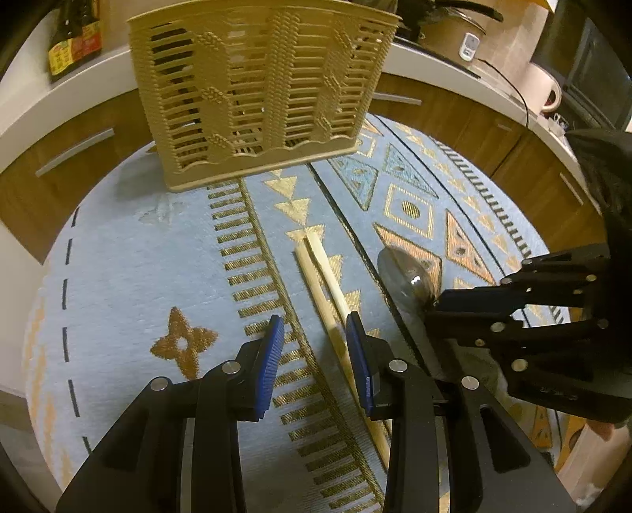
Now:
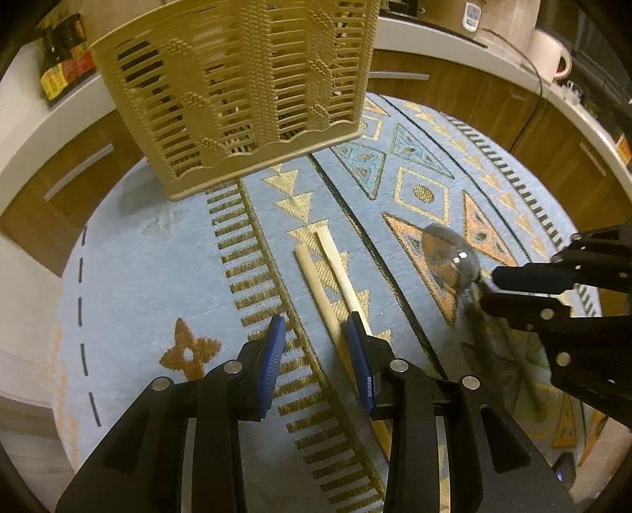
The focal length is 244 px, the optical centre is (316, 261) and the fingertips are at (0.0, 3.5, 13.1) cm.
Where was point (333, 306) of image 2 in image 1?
[328, 303]
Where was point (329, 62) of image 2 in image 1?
[341, 80]
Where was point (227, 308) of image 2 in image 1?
[225, 300]
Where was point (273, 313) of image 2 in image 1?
[271, 307]
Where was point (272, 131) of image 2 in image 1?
[279, 136]
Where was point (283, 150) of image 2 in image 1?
[285, 157]
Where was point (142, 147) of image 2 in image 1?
[153, 133]
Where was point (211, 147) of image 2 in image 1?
[220, 144]
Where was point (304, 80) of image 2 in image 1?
[317, 93]
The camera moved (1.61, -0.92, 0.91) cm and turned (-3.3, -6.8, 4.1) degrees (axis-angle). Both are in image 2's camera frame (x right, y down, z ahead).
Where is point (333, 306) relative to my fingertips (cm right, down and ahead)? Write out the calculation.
In image 1: (328, 303)
Lens distortion: small
Corrected for the turn = (328, 303) rotated by (3.3, 6.8, -4.1) degrees = (360, 287)
Parallax in x = 360 - 333 = 27 px
Pixels from centre = 360 - 316 = 44 px
Depth = (focal length * move right - pixels from centre * move ahead) / parallax = (244 * 1.61 - 44 * 0.91) / 27 = (392.84 - 40.04) / 27 = 352.8 / 27 = 13.1 cm
Right of the camera = (x - centre x) * depth / focal length = (333 - 316) * 13.1 / 244 = 0.9 cm
Down from the camera = (y - centre y) * depth / focal length = (306 - 261) * 13.1 / 244 = 2.4 cm
From the fingertips = (right, down, depth) - fingertips = (0.9, 2.4, 13.1) - (0.0, 3.5, 13.1) = (0.9, -1.1, 0.0) cm
Would the fingertips close on that exact spot? maybe
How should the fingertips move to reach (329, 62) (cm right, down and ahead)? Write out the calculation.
In image 1: (341, 80)
Lens distortion: large, but it mostly cancels out here
Corrected for the turn = (341, 80) rotated by (3.3, 6.8, -4.1) degrees = (358, 51)
Parallax in x = 358 - 329 = 29 px
Pixels from centre = 358 - 316 = 42 px
Depth = (focal length * move right - pixels from centre * move ahead) / parallax = (244 * 1.61 - 42 * 0.91) / 29 = (392.84 - 38.22) / 29 = 354.62 / 29 = 12.2 cm
Right of the camera ≈ 0.9 cm
Down from the camera ≈ -13.3 cm
From the fingertips = (right, down, depth) - fingertips = (0.9, -13.3, 12.2) - (0.0, 3.5, 13.1) = (0.9, -16.8, -0.9) cm
Would the fingertips close on that exact spot? no
